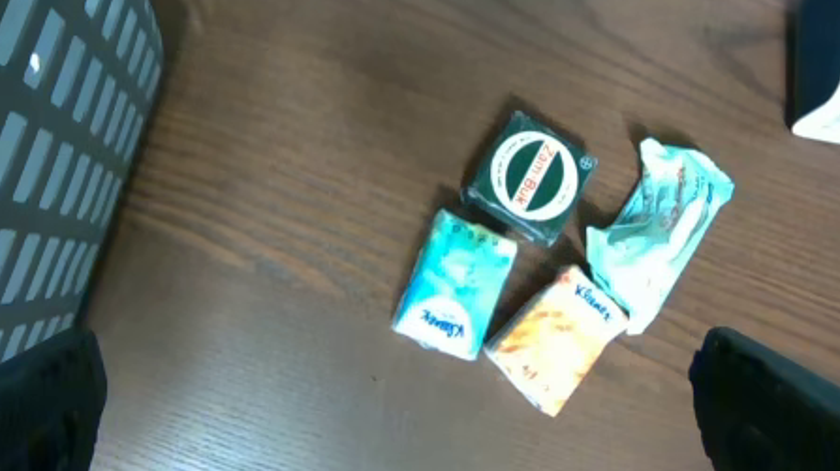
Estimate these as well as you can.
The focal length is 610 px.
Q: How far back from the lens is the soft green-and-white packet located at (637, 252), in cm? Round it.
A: The camera is 36 cm from the soft green-and-white packet located at (637, 252).
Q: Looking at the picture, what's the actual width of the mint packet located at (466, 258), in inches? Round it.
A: I'd estimate 2 in.
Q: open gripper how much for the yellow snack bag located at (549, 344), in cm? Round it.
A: Close to 5 cm.
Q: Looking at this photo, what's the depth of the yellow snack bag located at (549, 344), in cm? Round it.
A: Roughly 35 cm.
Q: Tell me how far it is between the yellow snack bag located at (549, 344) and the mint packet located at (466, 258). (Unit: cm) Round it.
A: I'd say 7 cm.
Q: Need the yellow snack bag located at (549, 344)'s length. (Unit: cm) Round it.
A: That's around 7 cm.
